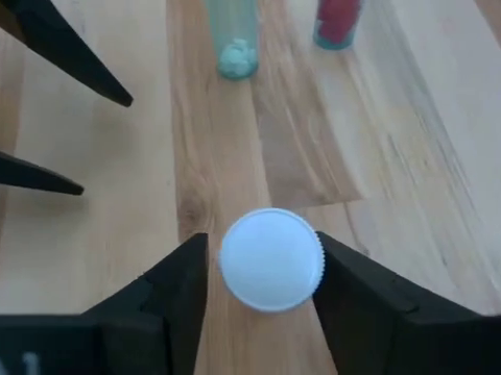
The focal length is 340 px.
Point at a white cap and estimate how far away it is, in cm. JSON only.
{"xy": [269, 259], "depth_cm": 8.2}
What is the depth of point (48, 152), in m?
0.180
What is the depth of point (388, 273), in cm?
7.5
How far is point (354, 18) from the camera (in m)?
0.171
